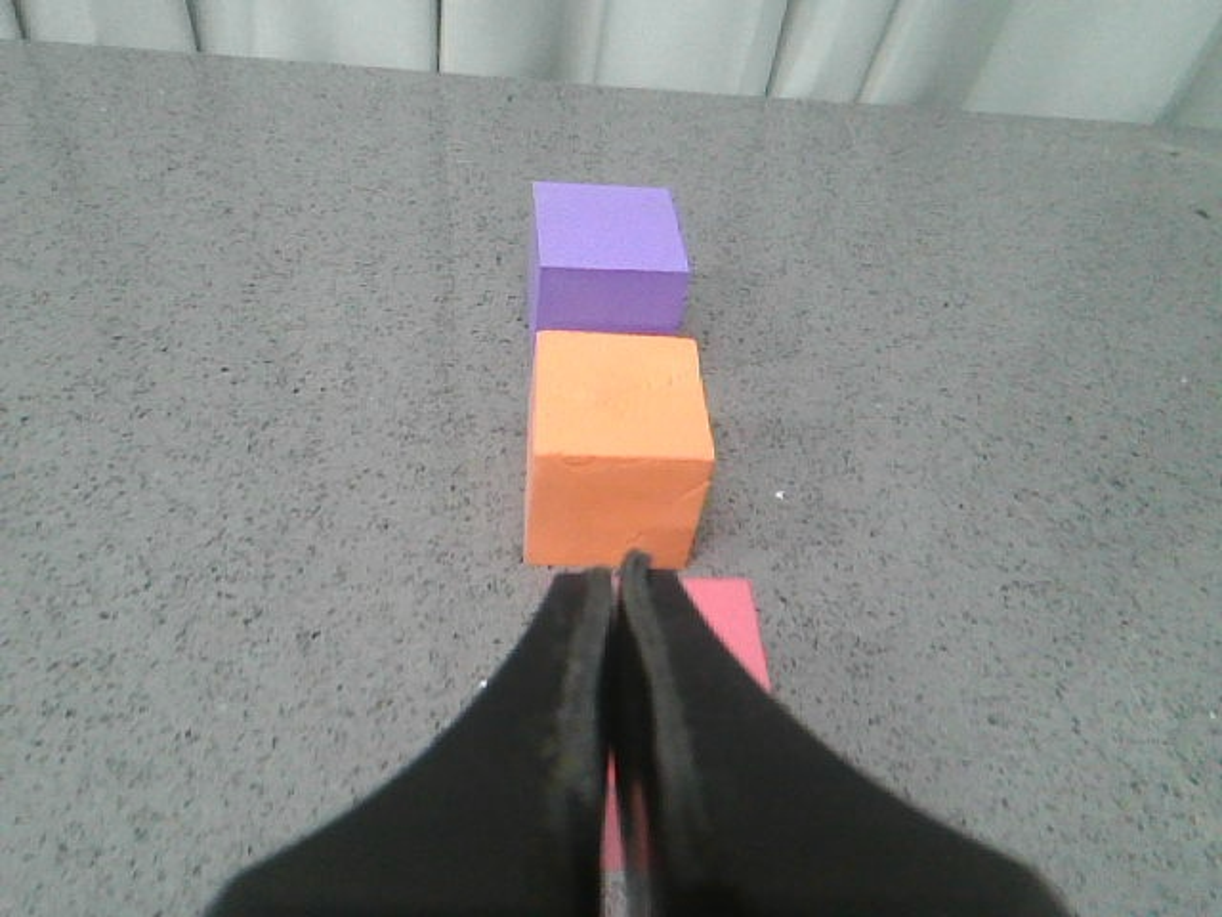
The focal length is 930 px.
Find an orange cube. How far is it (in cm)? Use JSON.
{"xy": [621, 438], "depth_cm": 30.5}
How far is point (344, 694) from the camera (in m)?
0.298
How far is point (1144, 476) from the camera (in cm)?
41.1
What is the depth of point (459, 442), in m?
0.378
